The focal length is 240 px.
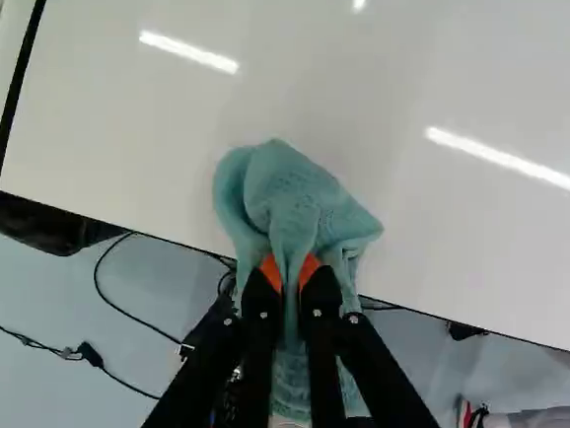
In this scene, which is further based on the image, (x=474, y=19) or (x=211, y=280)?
(x=211, y=280)

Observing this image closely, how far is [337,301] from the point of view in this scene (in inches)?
5.21

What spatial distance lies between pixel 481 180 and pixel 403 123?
0.324 feet

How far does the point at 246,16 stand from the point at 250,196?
0.597 feet

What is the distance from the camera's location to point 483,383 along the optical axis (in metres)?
1.010

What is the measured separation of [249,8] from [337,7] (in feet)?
0.276

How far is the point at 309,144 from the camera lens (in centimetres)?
23.2

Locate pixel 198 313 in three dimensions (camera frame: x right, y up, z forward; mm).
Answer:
(-377, -433, 1020)

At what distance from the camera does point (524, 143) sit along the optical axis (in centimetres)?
23.1

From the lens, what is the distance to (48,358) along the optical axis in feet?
3.415

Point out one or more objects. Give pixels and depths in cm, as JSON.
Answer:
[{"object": "teal-green cloth towel", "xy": [299, 205], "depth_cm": 17.8}]

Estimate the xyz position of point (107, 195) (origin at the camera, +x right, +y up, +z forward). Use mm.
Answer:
(-175, 18, 233)

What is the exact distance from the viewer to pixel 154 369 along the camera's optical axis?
3.420ft

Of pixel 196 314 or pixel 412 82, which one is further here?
pixel 196 314

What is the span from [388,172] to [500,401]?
1.494m

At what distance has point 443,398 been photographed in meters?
1.019

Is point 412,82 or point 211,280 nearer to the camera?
point 412,82

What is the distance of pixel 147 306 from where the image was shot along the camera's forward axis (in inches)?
40.09
